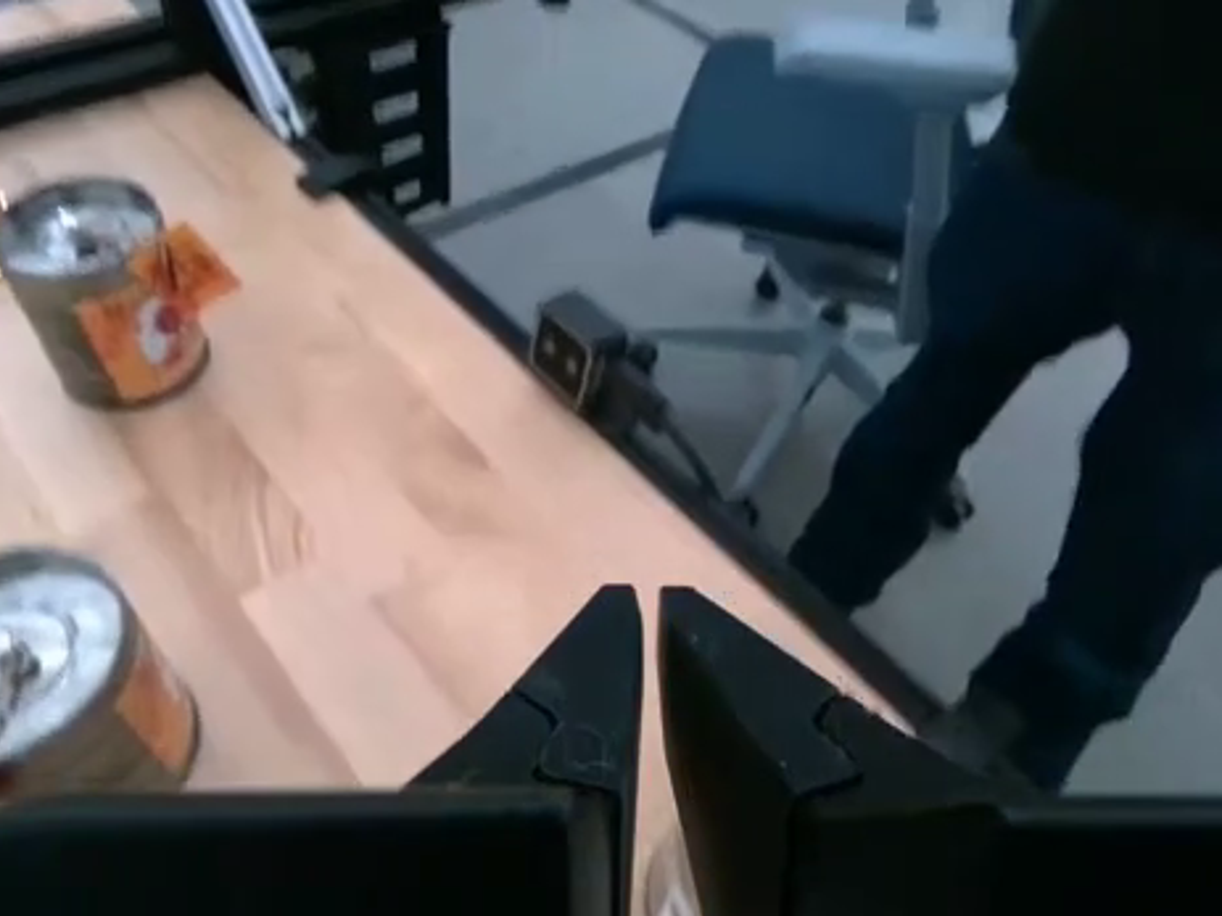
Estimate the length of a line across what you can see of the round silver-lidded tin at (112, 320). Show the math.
Actual size ≈ 11.2 cm
Edges: (55, 182), (147, 402)
Size in pixels = √((147 − 55)² + (402 − 182)²) = 238 px
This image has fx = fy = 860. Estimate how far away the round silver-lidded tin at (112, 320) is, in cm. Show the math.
Distance from the camera = focal length × actual size / size in pixels = 860 × 11.2 / 238 = 40.5 cm
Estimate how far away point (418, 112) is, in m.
0.80
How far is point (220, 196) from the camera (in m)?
0.57
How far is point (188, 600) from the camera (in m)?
0.38
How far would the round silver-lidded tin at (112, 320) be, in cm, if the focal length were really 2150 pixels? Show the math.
Distance from the camera = focal length × actual size / size in pixels = 2150 × 11.2 / 238 = 101.2 cm
